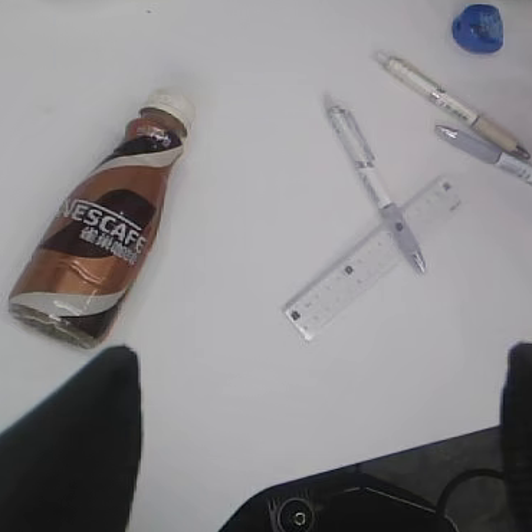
Please estimate how far the bottle at x=74, y=283 lies ahead of the gripper tips along its pointing axis.

around 24.1cm

Looking at the image, how far left or right of the fingertips is the bottle at x=74, y=283?

13.2cm to the left

